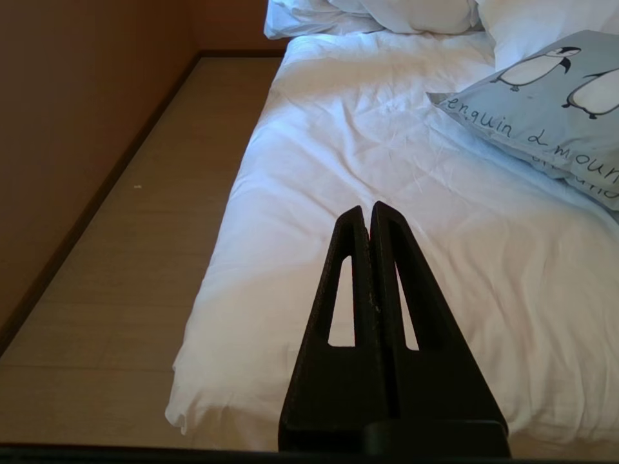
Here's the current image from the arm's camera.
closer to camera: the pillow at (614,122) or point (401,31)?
pillow at (614,122)

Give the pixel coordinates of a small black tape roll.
Small black tape roll not found

